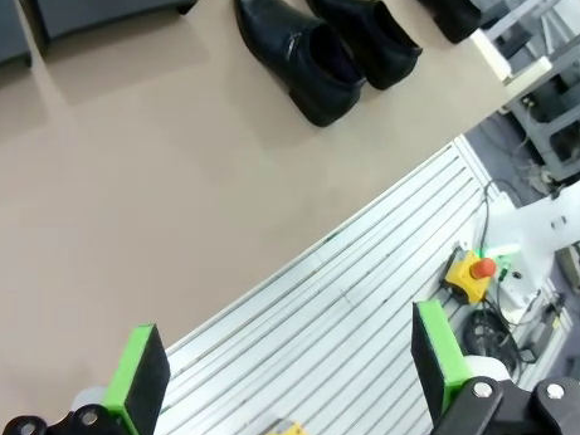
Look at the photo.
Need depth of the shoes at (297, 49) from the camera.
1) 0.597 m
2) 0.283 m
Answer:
1) 0.597 m
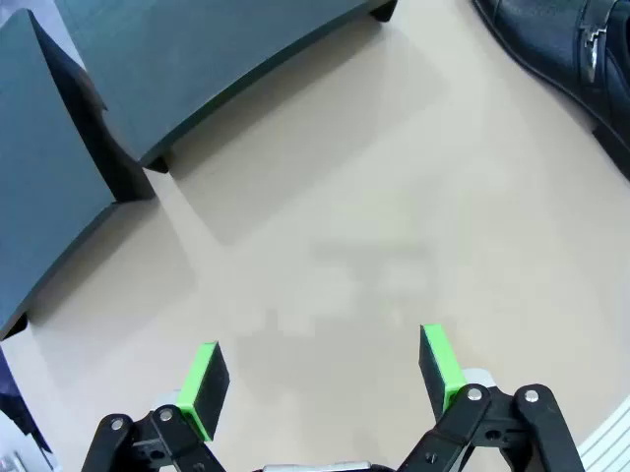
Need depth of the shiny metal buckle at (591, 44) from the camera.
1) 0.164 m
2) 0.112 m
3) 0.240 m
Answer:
1) 0.164 m
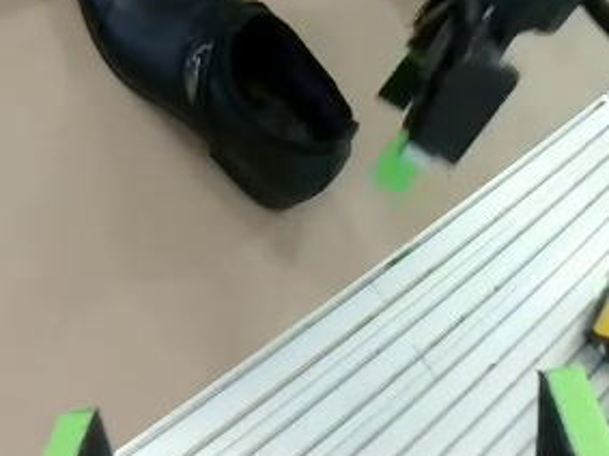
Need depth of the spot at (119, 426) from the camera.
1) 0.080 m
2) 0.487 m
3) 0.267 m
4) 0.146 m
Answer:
2) 0.487 m
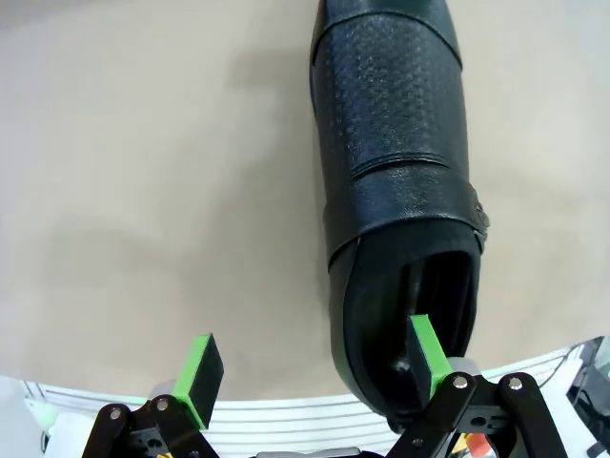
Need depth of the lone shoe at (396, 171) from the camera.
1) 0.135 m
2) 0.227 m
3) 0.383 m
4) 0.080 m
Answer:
1) 0.135 m
